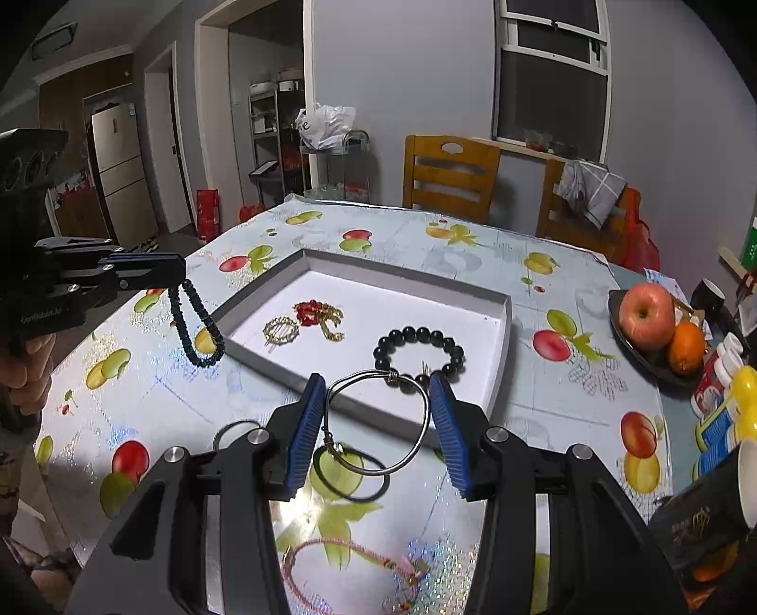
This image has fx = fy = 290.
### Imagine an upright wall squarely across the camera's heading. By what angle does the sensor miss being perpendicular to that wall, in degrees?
52

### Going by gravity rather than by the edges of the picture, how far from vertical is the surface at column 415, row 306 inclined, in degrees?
87

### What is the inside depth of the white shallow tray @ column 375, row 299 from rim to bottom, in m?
0.033

